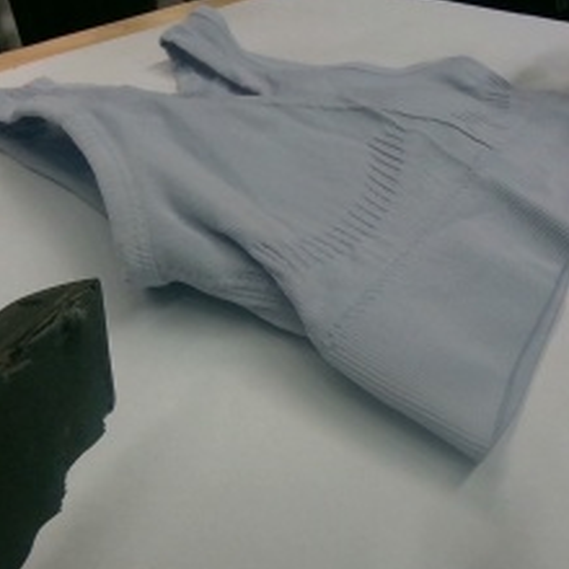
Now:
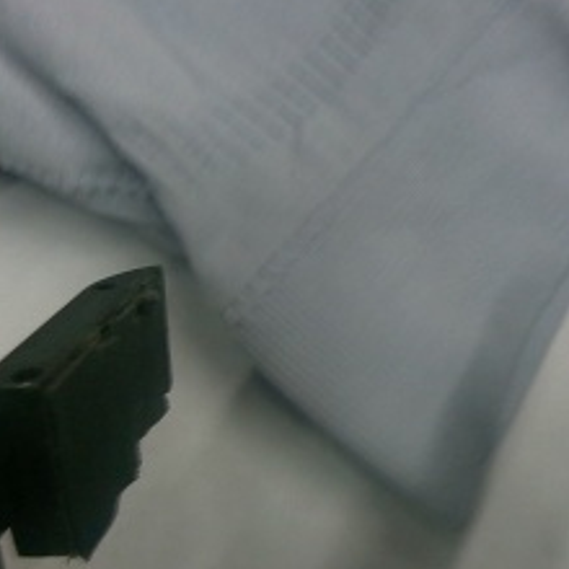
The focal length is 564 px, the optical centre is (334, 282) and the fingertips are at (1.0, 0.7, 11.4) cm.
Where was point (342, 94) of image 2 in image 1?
[376, 231]
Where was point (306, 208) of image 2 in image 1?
[364, 284]
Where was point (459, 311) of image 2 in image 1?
[467, 343]
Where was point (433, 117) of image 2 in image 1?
[432, 241]
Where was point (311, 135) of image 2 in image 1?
[361, 251]
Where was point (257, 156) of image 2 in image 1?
[331, 261]
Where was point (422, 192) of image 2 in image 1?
[433, 279]
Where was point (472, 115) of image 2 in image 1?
[456, 240]
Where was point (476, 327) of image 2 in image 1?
[481, 352]
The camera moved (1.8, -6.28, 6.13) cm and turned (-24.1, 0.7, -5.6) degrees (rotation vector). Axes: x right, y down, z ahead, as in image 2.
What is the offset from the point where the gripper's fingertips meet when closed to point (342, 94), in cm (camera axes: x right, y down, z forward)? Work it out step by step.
Match in image 1: (376, 231)
Lens distortion: small
With the camera's turn undone = (376, 231) rotated by (24.1, -0.7, 5.6) degrees = (393, -28)
Shift in y = -28 − 94 = -122 px
Pixels from centre = -28 − 282 = -310 px
Depth = (focal length × move down − pixels from centre × move ahead) ÷ shift = (564 × (-6.28) − (-310) × 6.13) ÷ (-122) = (-3541.92 − (-1900.3)) ÷ (-122) = -1641.62 ÷ (-122) = 13.5 cm
Right of the camera = (x − centre x) × depth ÷ focal length = (342 − 334) × 13.5 ÷ 564 = 0.2 cm
Down from the camera = (y − centre y) × depth ÷ focal length = (94 − 282) × 13.5 ÷ 564 = -4.5 cm
From the fingertips = (right, down, depth) − fingertips = (0.2, -4.5, 13.5) − (1.0, 0.7, 11.4) = (-0.8, -5.2, 2.1) cm
Between the fingers? no
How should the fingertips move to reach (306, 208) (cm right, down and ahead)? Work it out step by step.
Match in image 1: (364, 284)
Lens distortion: small
With the camera's turn undone = (364, 284) rotated by (24.1, -0.7, 5.6) degrees = (372, 36)
Shift in y = 36 − 208 = -172 px
Pixels from centre = 36 − 282 = -246 px
Depth = (focal length × move down − pixels from centre × move ahead) ÷ shift = (564 × (-6.28) − (-246) × 6.13) ÷ (-172) = (-3541.92 − (-1507.98)) ÷ (-172) = -2033.94 ÷ (-172) = 11.8 cm
Right of the camera = (x − centre x) × depth ÷ focal length = (306 − 334) × 11.8 ÷ 564 = -0.6 cm
Down from the camera = (y − centre y) × depth ÷ focal length = (208 − 282) × 11.8 ÷ 564 = -1.5 cm
From the fingertips = (right, down, depth) − fingertips = (-0.6, -1.5, 11.8) − (1.0, 0.7, 11.4) = (-1.6, -2.2, 0.4) cm
Between the fingers? no
